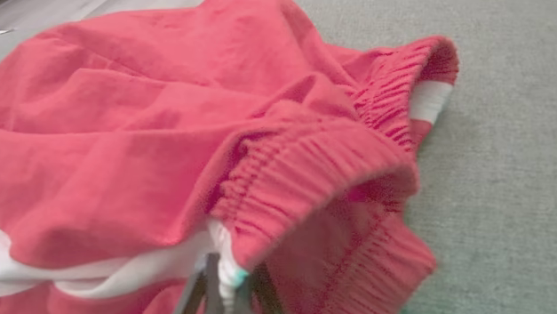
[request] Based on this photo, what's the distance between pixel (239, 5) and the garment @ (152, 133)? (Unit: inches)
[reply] 5.0 inches
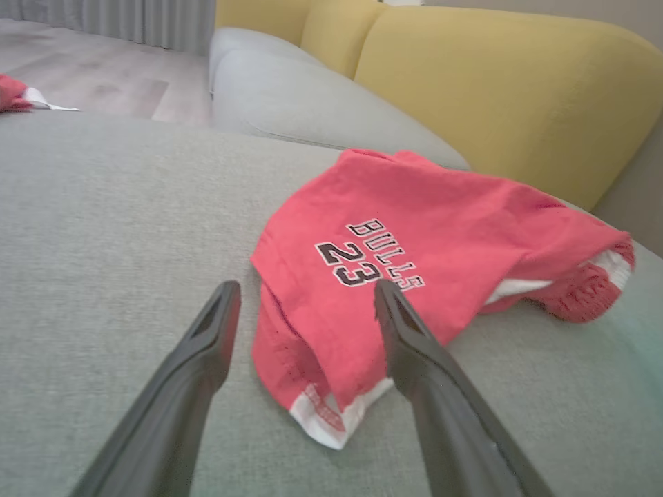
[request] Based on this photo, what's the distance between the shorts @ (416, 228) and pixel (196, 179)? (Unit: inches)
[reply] 7.1 inches
